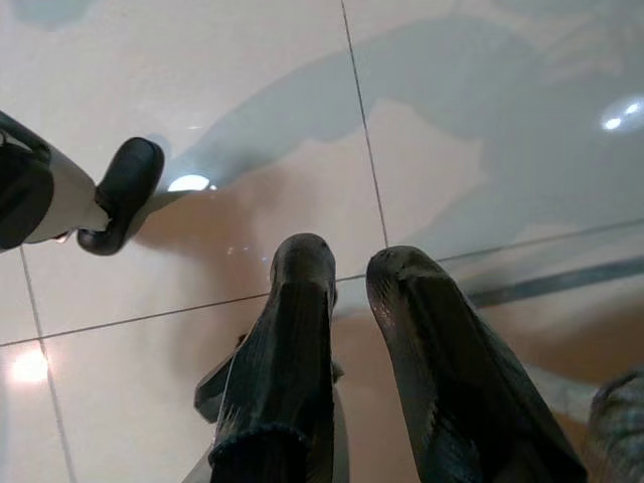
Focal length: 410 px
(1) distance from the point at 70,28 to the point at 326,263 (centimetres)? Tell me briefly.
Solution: I get 71.9 centimeters.
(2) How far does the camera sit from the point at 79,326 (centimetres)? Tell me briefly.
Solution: I'd estimate 63.2 centimeters.
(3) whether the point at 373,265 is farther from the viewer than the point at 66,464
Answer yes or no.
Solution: No.
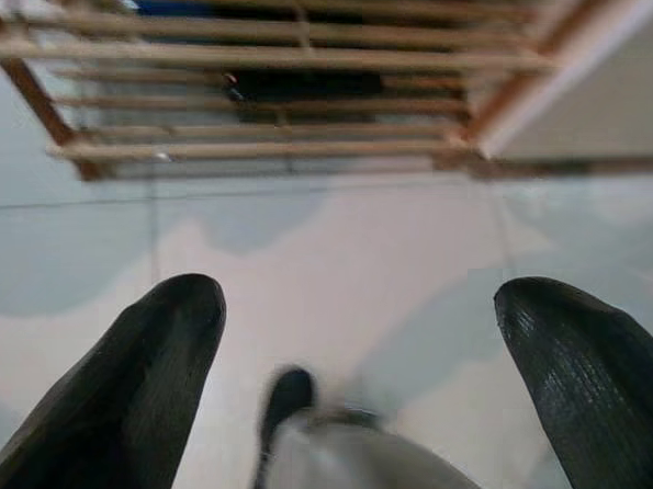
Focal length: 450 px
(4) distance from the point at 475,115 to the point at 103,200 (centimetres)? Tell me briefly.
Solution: I get 57.4 centimeters.
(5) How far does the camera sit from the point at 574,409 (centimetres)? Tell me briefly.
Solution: I'd estimate 7.3 centimeters.
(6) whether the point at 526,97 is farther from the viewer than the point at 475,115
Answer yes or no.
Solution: No.
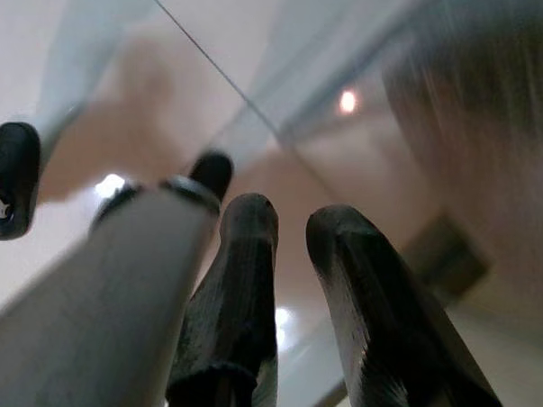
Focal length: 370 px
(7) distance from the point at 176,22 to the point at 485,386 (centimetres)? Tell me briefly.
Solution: I get 62.9 centimeters.
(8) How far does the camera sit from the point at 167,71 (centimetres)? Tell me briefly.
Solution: I'd estimate 58.2 centimeters.
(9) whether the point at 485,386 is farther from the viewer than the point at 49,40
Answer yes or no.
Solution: No.
